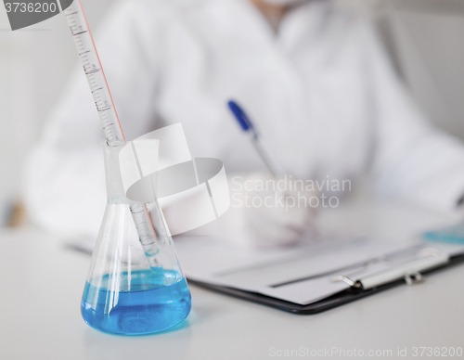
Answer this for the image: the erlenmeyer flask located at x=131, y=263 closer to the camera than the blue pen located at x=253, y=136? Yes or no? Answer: Yes.
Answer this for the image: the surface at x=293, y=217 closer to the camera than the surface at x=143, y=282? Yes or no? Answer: No.
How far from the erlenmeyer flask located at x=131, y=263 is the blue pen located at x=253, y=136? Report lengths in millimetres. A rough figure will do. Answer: Straight-line distance, the blue pen located at x=253, y=136 to the erlenmeyer flask located at x=131, y=263: 293 mm.
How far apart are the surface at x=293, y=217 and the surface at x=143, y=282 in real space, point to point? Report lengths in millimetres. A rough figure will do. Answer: The actual distance between the surface at x=293, y=217 and the surface at x=143, y=282 is close to 251 mm.
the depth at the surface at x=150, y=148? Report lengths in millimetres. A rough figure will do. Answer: The camera sees the surface at x=150, y=148 at a depth of 413 mm.
